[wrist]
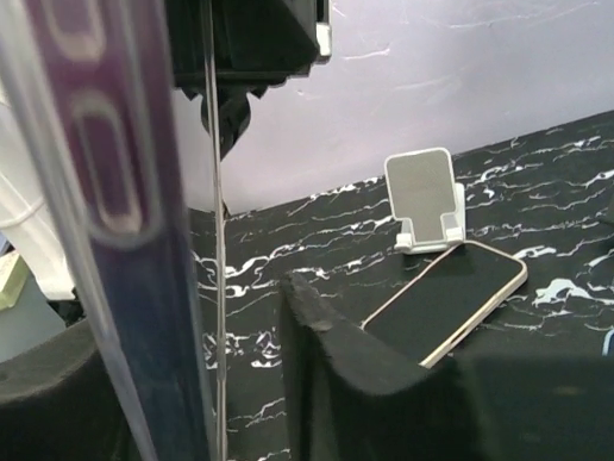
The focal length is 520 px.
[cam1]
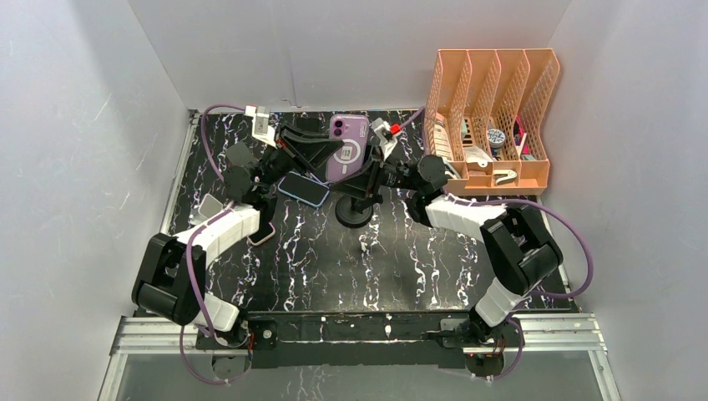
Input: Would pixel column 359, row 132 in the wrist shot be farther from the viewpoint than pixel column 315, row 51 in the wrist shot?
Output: Yes
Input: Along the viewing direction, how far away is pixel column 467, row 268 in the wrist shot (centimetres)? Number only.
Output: 51.1
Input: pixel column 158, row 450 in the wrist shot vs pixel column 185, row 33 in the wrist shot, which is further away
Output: pixel column 185, row 33 in the wrist shot
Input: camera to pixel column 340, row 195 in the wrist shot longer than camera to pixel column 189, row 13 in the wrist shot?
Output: Yes
